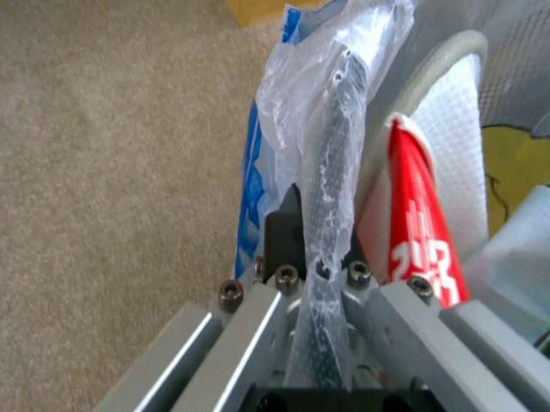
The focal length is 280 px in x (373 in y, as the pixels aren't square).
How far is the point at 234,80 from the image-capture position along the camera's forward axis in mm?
503

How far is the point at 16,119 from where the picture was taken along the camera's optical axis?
394 millimetres

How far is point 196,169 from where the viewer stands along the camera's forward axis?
427mm

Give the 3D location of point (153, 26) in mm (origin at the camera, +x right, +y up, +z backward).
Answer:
(-220, 248, -506)

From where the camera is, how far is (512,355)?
67 mm

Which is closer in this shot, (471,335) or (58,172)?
(471,335)

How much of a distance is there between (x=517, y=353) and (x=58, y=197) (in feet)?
1.514

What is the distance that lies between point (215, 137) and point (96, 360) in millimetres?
280

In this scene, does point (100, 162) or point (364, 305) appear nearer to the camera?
point (364, 305)

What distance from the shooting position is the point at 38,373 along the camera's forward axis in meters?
0.303

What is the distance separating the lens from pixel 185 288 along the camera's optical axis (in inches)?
14.38

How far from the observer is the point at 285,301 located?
0.092m

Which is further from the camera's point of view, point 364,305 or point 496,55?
point 496,55

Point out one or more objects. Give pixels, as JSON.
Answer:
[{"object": "red wrapper", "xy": [424, 229]}]

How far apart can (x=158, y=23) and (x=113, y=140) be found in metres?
0.207

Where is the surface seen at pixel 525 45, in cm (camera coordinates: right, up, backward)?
(12.8, 6.2, -14.0)

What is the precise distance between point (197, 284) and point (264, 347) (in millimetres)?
309

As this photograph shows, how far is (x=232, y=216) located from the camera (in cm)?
41.4
